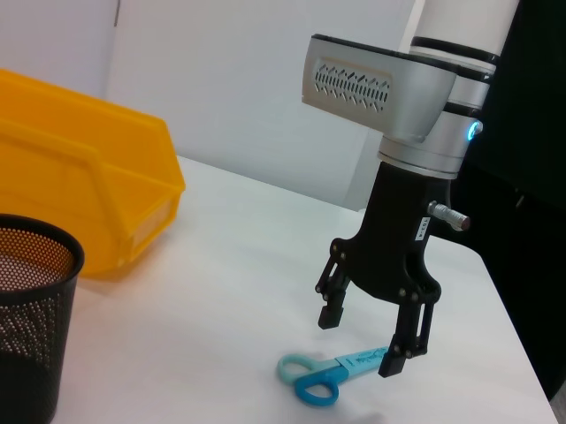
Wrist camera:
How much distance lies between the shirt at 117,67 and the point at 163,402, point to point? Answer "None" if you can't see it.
None
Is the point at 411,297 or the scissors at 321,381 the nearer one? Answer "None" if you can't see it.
The point at 411,297
